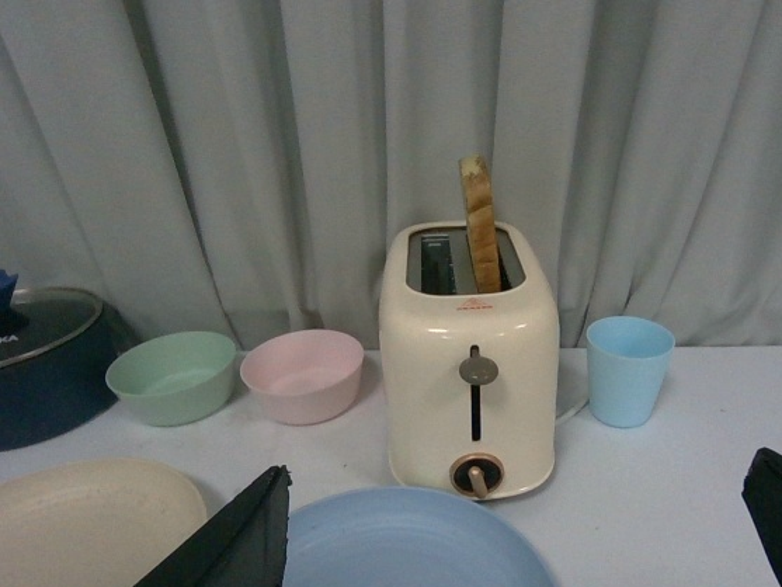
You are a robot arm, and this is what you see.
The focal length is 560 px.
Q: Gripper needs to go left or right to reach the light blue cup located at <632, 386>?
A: Right
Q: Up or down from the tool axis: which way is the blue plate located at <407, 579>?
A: Down
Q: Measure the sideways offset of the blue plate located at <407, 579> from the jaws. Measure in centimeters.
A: 3.7 cm to the left
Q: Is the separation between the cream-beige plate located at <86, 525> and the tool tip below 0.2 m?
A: No
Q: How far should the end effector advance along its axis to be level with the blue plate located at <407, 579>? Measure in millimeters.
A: 169 mm
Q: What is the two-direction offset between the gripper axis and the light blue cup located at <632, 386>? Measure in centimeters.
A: 14.8 cm to the right / 20.3 cm down
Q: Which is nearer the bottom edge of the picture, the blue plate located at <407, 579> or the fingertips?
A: The blue plate located at <407, 579>
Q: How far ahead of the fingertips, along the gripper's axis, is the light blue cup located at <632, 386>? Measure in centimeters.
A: 32.3 cm
